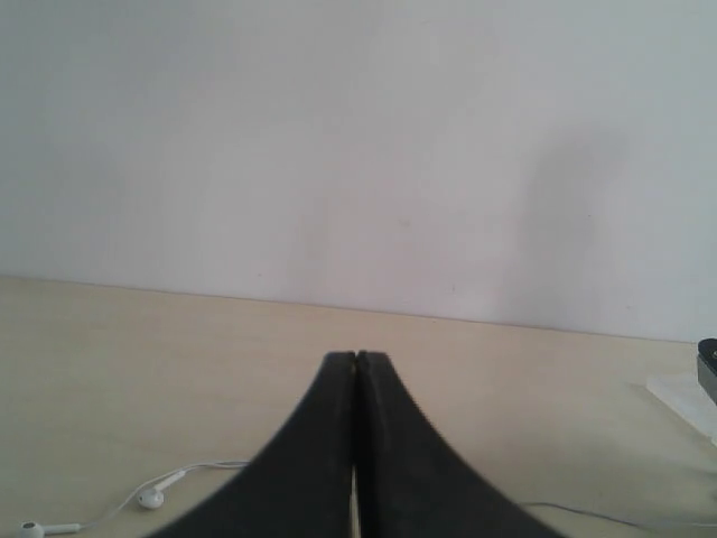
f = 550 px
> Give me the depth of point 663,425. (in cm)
57.0 cm.
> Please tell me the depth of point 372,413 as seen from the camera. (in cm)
9.0 cm.
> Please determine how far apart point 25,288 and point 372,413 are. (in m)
0.676 m.
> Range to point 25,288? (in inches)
25.4 in.
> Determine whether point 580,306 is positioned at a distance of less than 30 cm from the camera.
No.
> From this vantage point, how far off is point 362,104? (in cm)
62.2 cm.
